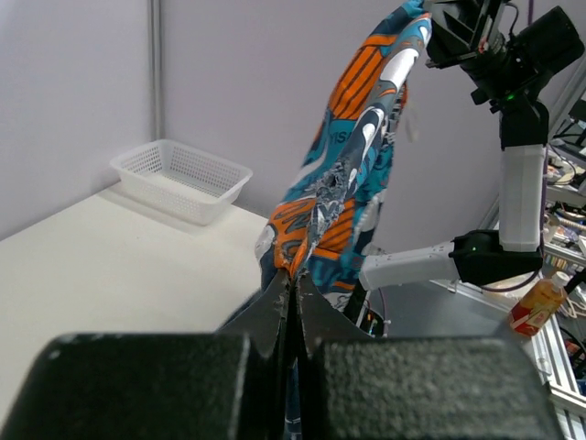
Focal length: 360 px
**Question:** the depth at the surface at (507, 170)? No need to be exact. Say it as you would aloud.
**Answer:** fifty-two centimetres

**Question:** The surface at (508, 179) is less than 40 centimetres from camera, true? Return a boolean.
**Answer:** false

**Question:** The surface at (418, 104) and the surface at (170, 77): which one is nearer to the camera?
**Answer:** the surface at (418, 104)

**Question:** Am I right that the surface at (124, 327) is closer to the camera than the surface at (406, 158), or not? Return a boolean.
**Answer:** true

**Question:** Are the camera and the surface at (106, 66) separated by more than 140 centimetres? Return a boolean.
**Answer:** false

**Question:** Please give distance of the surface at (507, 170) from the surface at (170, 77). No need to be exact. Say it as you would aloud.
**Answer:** ninety-seven centimetres

